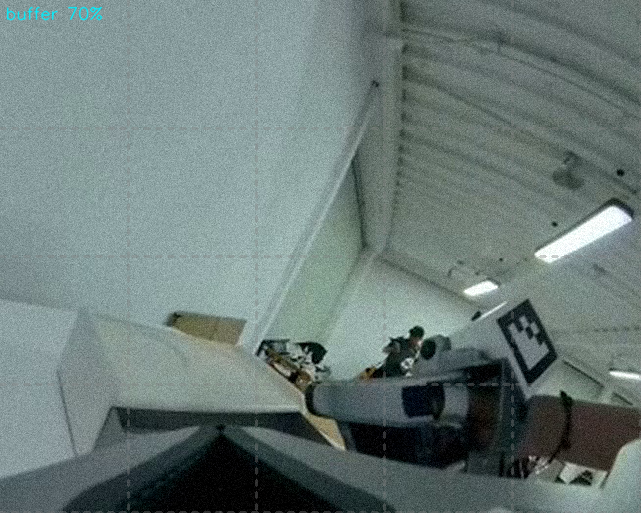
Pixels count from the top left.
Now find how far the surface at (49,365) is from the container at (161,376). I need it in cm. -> 14.2
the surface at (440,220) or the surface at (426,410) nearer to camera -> surface at (426,410)
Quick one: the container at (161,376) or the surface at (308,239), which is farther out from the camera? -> surface at (308,239)
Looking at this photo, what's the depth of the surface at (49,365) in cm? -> 20.5
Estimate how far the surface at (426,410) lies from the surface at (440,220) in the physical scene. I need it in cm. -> 404.1
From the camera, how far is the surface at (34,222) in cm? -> 36.1
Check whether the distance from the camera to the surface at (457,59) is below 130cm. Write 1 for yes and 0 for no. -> 0
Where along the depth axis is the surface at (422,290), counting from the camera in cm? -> 538.7
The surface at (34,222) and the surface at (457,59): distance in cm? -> 228.1
